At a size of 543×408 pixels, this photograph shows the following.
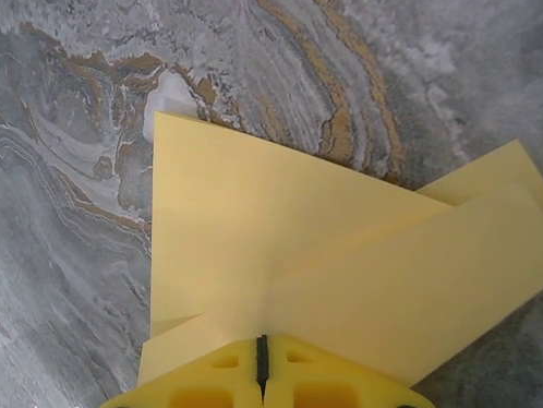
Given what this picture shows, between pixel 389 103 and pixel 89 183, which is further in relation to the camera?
pixel 89 183

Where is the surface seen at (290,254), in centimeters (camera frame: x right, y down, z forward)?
(0.4, 1.0, 8.4)

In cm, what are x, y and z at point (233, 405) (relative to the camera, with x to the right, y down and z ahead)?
(-0.6, 3.1, 6.5)

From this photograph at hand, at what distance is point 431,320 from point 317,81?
0.147 ft

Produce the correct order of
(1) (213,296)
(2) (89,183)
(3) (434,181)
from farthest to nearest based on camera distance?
(2) (89,183), (1) (213,296), (3) (434,181)

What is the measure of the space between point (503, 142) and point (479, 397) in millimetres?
42

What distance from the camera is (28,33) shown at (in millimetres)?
123

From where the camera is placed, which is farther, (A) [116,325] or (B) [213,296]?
(A) [116,325]

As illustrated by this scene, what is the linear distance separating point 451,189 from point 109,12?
3.42 inches

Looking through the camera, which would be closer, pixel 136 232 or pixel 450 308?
pixel 450 308

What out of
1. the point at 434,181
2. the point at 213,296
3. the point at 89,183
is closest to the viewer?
the point at 434,181

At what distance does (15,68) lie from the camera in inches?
5.22

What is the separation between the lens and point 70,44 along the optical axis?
0.11 m

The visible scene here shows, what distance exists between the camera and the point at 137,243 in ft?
0.38

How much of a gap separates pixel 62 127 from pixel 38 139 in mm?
17

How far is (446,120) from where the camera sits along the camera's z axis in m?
0.06

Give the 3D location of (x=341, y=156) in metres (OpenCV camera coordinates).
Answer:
(0.012, -0.008, 0.075)

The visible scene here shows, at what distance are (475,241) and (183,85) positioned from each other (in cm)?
6.5

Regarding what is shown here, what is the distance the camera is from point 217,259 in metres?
0.10

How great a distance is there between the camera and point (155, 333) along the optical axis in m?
0.12

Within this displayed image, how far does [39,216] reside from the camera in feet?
0.48

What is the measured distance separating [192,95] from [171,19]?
0.02 m

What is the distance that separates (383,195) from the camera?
2.79 inches
